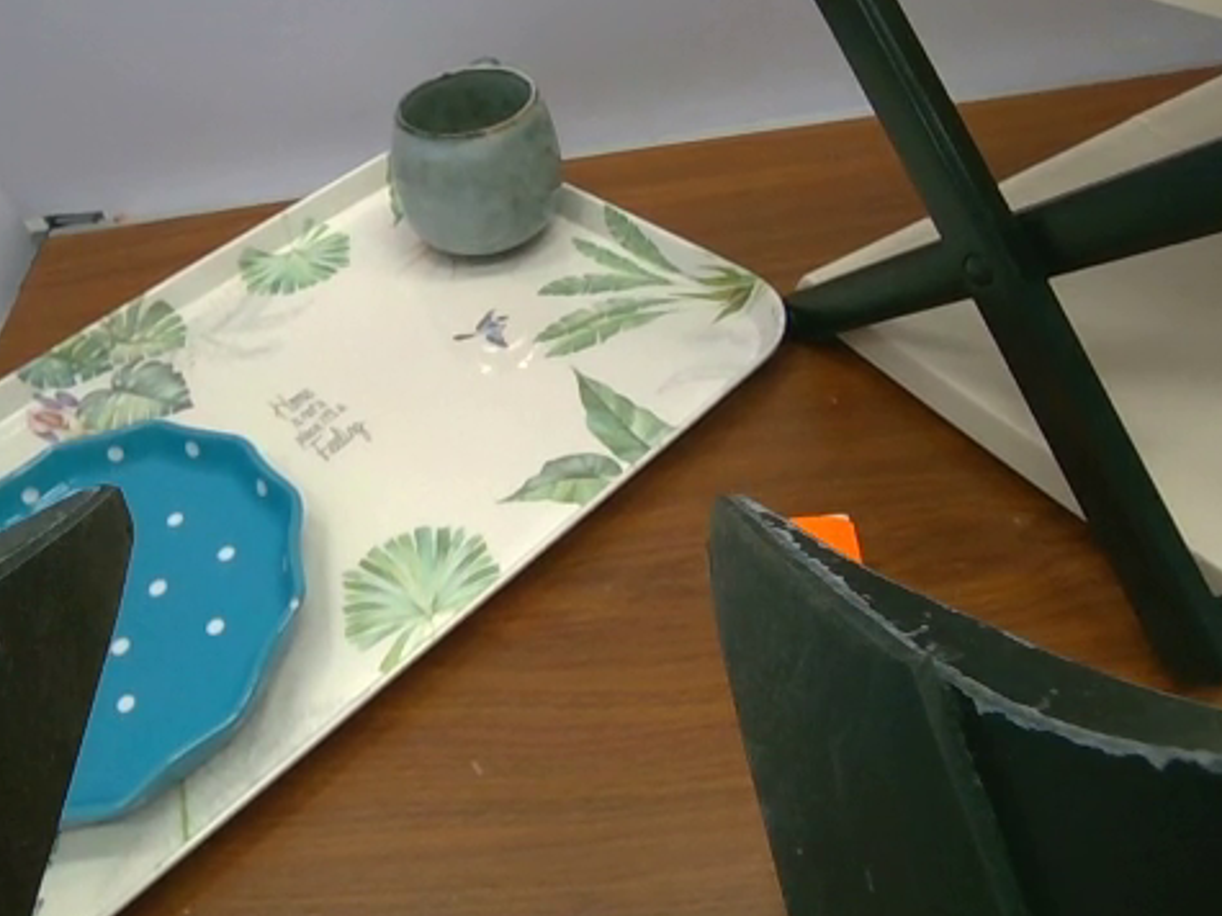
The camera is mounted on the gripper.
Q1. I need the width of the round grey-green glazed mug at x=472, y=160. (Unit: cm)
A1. Probably around 9.6 centimetres.

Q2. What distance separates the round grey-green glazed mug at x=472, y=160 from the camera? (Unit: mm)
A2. 527 millimetres, roughly.

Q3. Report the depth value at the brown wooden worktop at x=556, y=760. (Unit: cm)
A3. That's 36.9 centimetres.

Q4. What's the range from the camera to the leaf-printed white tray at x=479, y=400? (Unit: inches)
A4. It's 19.7 inches away.

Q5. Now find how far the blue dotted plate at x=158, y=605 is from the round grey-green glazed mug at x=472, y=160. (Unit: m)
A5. About 0.268 metres, straight-line.

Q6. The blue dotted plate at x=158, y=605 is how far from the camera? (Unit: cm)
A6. 42.8 centimetres from the camera.

